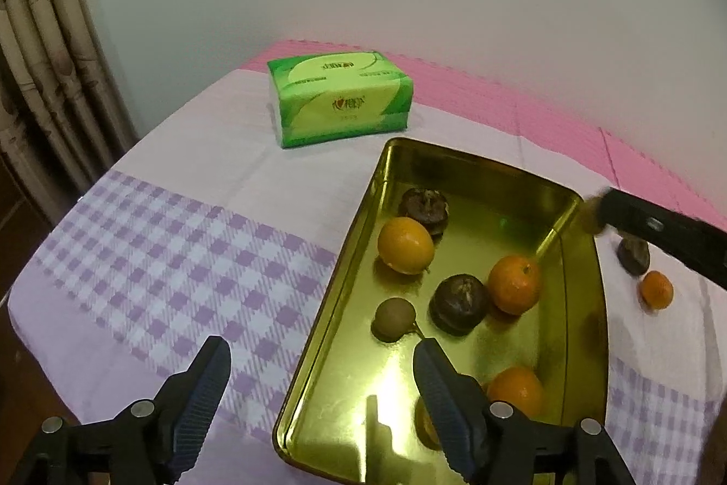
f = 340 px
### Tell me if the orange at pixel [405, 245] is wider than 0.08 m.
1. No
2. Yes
1

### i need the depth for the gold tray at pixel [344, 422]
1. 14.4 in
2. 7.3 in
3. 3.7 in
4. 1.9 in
2

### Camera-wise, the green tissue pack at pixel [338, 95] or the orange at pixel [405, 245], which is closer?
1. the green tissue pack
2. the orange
2

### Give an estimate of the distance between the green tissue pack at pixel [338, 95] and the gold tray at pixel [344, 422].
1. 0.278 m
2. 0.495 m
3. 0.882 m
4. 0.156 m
1

